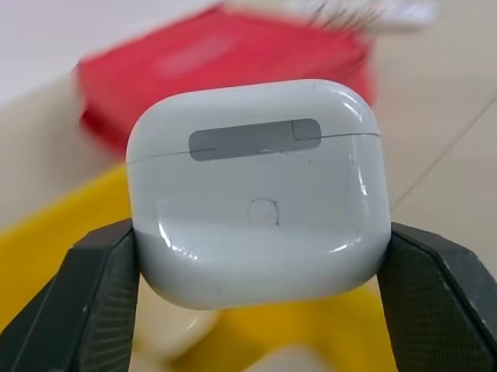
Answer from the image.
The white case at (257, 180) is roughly 5.1 centimetres across.
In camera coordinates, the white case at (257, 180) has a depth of 9.1 centimetres.
